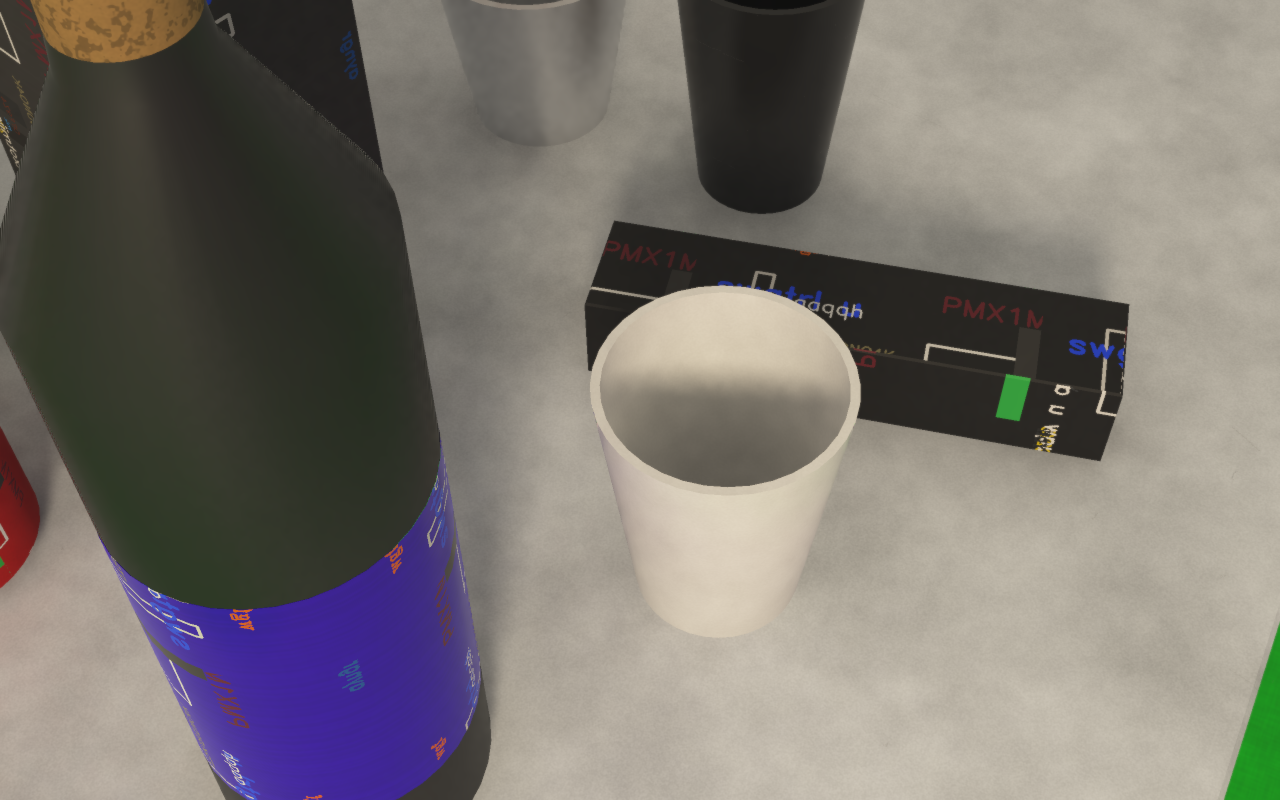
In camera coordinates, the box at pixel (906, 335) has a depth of 0.591 m.
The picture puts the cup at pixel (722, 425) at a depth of 0.564 m.
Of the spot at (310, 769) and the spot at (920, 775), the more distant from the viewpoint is the spot at (920, 775).
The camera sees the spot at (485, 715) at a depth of 0.520 m.
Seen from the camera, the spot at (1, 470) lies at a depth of 0.551 m.
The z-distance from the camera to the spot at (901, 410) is 0.607 m.
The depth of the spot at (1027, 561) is 0.577 m.
